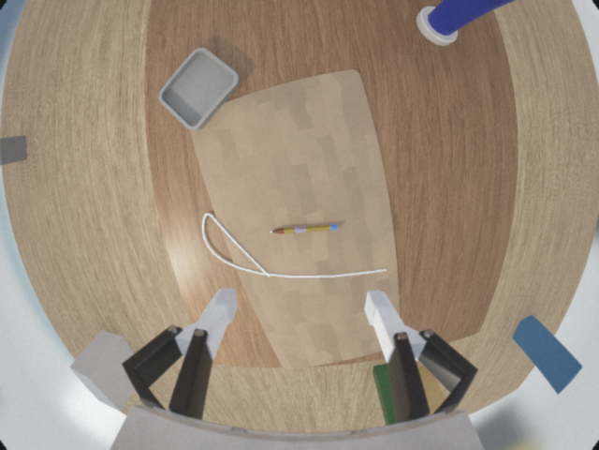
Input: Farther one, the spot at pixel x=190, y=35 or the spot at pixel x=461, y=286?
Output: I'd go with the spot at pixel x=461, y=286.
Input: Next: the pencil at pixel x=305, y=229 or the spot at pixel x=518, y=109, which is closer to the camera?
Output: That's the pencil at pixel x=305, y=229.
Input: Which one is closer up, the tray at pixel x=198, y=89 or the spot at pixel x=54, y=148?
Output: The tray at pixel x=198, y=89 is in front.
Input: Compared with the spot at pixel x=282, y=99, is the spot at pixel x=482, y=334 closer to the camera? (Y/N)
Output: N
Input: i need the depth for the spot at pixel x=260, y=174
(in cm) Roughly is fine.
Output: That's 39cm.
